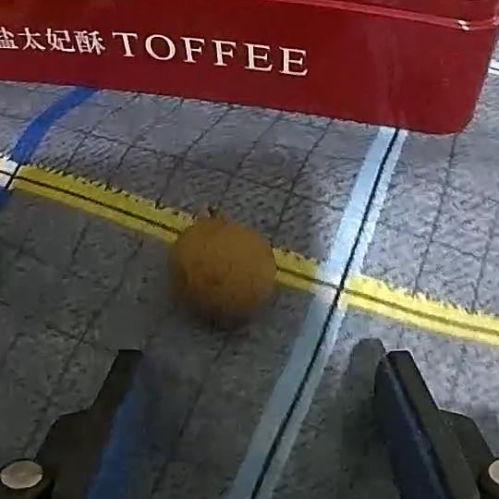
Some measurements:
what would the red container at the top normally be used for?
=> holding toffee
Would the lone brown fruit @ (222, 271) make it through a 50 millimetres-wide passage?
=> yes
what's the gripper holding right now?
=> nothing, it's empty
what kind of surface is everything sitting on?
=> grey fabric with coloured stripes
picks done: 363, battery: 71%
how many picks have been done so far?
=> 363 picks
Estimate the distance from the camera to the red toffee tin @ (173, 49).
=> 167 millimetres
